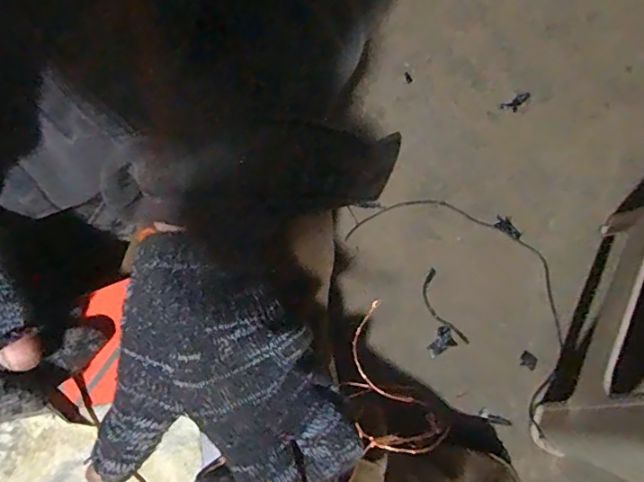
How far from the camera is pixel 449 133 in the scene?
30.93 inches

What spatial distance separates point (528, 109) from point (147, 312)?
0.75 meters

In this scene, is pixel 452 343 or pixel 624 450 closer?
pixel 624 450

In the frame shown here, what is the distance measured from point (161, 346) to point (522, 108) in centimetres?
74.2

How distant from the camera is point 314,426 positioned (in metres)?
0.23

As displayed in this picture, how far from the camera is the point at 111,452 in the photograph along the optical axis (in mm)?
227

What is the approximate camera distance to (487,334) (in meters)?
0.72

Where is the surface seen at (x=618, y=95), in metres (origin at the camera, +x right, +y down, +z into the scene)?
(0.485, -0.238, 0.823)

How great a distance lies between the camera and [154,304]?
21.1cm

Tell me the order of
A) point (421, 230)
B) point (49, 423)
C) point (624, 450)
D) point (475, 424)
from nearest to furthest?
point (49, 423), point (624, 450), point (475, 424), point (421, 230)

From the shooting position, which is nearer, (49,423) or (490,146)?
(49,423)

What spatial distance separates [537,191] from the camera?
76.9 centimetres

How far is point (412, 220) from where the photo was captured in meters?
0.76

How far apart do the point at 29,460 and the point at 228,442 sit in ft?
0.36

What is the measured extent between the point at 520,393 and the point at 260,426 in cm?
58.8

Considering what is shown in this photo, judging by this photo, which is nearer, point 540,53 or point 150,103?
point 150,103

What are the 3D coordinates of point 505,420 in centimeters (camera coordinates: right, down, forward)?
(24.8, 24.3, 68.2)

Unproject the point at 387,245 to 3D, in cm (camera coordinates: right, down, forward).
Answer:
(9.6, 0.7, 74.1)

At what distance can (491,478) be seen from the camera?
52.6 centimetres

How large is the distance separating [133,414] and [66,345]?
5.0 centimetres

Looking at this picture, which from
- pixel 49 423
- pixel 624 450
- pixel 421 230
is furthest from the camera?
pixel 421 230

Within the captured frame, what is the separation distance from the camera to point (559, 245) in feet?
2.45

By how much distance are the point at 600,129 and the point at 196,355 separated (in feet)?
2.66
